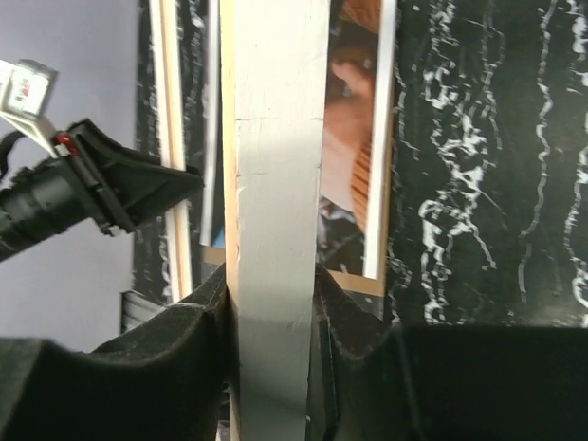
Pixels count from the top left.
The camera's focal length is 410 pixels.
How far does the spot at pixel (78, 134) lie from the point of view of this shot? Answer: Estimated at 0.331 m.
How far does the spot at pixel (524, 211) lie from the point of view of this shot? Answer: Estimated at 0.367 m.
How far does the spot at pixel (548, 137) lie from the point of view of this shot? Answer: Estimated at 0.353 m.
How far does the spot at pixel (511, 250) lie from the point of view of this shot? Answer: Estimated at 0.374 m.
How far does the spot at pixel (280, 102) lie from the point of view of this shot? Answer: Estimated at 0.086 m.
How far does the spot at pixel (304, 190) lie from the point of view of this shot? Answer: Estimated at 0.093 m.
